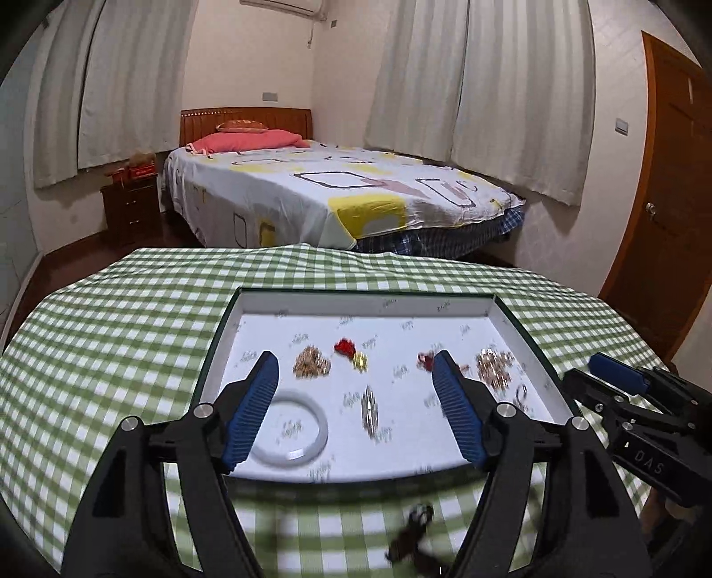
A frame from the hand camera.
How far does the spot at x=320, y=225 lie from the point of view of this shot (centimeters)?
52.1 centimeters

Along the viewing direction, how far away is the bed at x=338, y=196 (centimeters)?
55.9 centimeters

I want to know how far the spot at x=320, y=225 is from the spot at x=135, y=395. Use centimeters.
43.0 centimeters

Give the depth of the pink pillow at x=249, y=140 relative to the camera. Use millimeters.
1718 millimeters

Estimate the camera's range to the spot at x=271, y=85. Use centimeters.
204.8 centimeters

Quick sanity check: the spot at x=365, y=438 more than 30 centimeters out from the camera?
No

